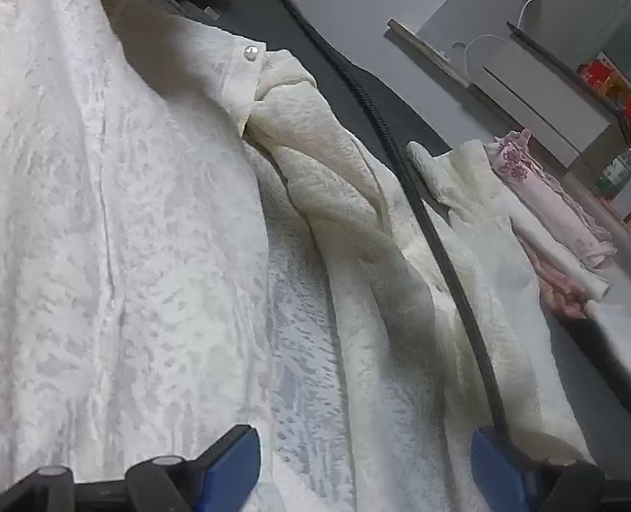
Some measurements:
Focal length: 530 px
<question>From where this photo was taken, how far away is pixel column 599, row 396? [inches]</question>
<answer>20.6 in</answer>
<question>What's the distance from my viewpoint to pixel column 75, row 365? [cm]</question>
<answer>13.8 cm</answer>
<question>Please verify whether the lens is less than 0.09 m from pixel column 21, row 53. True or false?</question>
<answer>false</answer>
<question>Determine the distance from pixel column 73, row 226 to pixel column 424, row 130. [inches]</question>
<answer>34.9 in</answer>
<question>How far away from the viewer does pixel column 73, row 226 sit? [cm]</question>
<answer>17.4 cm</answer>
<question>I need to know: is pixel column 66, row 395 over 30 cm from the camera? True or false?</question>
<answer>false</answer>
